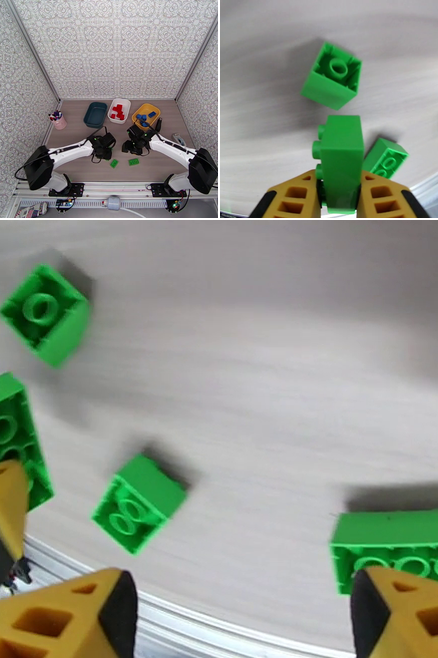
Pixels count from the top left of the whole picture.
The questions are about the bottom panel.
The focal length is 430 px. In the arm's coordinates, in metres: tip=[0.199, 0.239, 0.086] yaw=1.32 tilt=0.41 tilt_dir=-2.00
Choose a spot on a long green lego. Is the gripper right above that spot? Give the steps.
Long green lego: at (414, 549)
Spot straight below the gripper: (339, 438)
Error right in the picture ≈ 0.037 m
Error up in the picture ≈ -0.032 m
Picture right, in the arm's axes = (cos(yaw), sin(yaw)) = (cos(1.32), sin(1.32)) = (0.248, 0.969)
Picture up, in the arm's axes = (-sin(yaw), cos(yaw)) = (-0.969, 0.248)
Move = error right × picture right + error up × picture up = 0.037 × (0.248, 0.969) + (-0.032) × (-0.969, 0.248) = (0.040, 0.028) m
Target = tip + move = (0.199, 0.239) + (0.040, 0.028) = (0.239, 0.267) m
Distance to move = √(0.040² + 0.028²) = 0.049 m
Lined up (within 0.02 m)? 0.049 ≥ 0.02, so no
